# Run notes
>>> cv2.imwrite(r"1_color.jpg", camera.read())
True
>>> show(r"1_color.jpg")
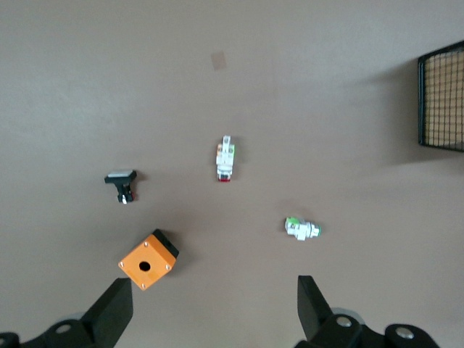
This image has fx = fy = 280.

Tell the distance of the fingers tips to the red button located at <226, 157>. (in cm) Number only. 34.9
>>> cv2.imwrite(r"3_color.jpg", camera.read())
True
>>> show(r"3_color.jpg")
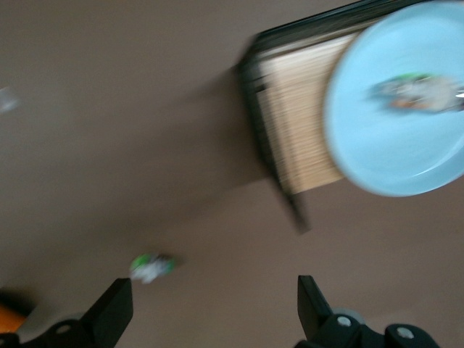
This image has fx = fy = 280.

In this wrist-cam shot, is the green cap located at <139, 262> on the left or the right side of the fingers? left
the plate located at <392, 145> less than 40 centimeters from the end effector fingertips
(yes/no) Yes
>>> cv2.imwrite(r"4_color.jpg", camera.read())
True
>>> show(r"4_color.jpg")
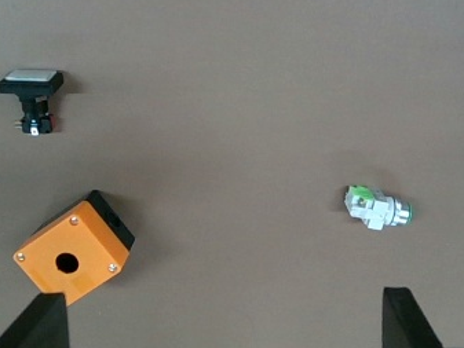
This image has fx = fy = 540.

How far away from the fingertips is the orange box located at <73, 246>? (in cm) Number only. 38.0
